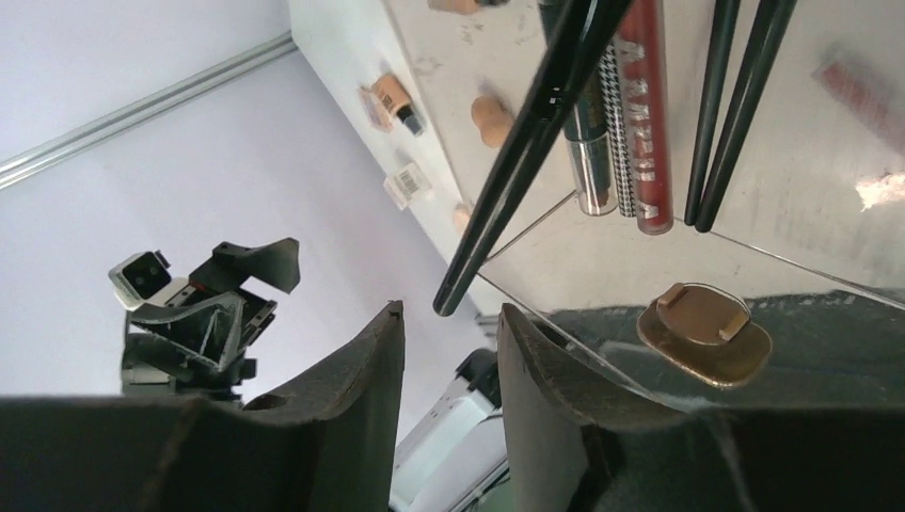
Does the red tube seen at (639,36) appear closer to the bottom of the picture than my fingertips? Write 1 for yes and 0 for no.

0

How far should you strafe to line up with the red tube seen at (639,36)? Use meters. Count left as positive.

-0.054

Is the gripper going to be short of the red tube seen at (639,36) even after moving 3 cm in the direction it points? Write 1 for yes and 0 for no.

1

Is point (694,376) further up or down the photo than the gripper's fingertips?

down

